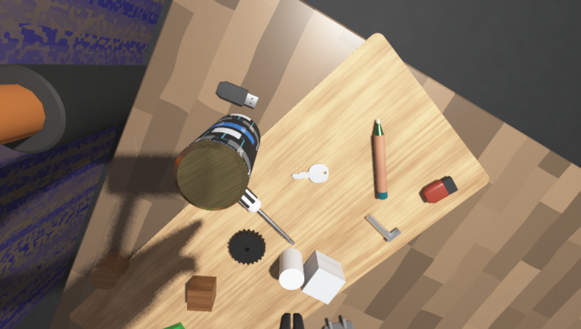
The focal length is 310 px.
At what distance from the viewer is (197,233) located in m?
0.377

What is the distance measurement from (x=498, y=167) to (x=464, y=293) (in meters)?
0.179

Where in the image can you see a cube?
[322,277]

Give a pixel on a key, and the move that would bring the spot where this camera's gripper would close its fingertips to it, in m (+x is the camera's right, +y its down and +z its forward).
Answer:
[314,173], offset (0.027, -0.038, 0.257)

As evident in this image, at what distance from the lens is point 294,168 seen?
0.354 metres

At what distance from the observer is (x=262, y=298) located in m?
0.409

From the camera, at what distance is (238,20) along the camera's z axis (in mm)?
306

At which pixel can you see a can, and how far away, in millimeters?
[218,164], 210 millimeters

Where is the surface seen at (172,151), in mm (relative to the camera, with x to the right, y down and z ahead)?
(-133, -14, 345)

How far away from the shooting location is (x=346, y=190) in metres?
0.364

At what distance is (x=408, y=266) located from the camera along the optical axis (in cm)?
40.0

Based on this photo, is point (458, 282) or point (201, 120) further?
point (458, 282)

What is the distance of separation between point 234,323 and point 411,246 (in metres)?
0.259

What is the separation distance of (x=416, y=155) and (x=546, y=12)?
1.169m

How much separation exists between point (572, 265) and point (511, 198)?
143 millimetres

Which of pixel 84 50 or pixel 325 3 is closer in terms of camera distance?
pixel 84 50

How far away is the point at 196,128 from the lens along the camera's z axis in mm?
338

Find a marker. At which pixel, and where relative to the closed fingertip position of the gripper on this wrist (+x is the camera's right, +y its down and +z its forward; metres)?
(380, 162), offset (0.100, -0.052, 0.245)

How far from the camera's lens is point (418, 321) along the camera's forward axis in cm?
42.8

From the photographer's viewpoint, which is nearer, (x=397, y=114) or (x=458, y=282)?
(x=397, y=114)

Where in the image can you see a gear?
(247, 247)

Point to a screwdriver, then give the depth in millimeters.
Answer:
(255, 205), 348 millimeters

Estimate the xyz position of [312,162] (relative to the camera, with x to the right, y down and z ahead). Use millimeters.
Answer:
(26, -3, 352)
